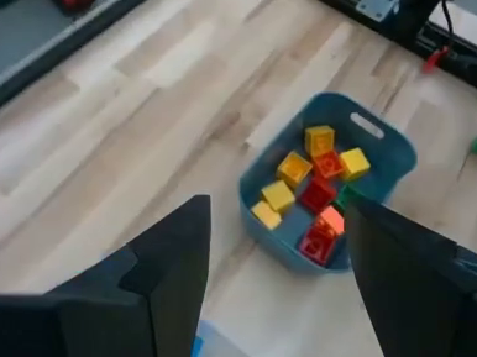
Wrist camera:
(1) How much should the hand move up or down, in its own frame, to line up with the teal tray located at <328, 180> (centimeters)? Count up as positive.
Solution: -16
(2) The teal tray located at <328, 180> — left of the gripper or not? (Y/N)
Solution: N
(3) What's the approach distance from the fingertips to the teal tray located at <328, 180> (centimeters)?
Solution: 36
